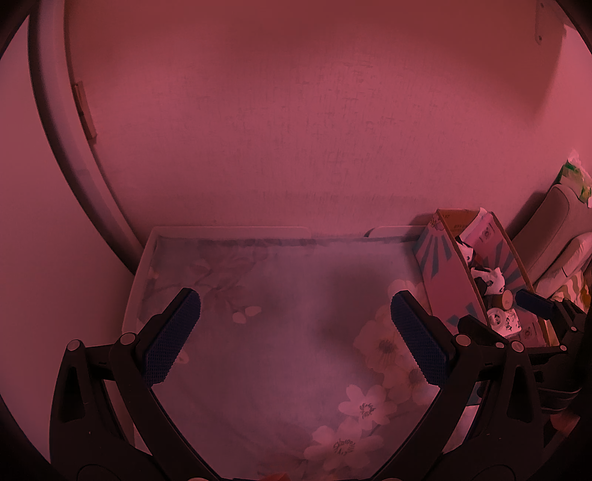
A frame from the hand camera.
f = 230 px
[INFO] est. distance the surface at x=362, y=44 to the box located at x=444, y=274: 32.4 centimetres
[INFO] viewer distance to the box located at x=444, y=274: 29.1 centimetres
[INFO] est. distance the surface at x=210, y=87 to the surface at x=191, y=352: 33.1 centimetres
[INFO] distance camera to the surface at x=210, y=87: 18.5 centimetres
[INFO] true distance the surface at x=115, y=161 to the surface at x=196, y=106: 14.3 centimetres
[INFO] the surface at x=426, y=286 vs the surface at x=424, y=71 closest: the surface at x=424, y=71
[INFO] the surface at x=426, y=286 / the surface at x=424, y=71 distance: 32.4 centimetres
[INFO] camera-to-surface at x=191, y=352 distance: 26.5 centimetres
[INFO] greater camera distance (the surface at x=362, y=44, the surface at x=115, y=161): the surface at x=115, y=161
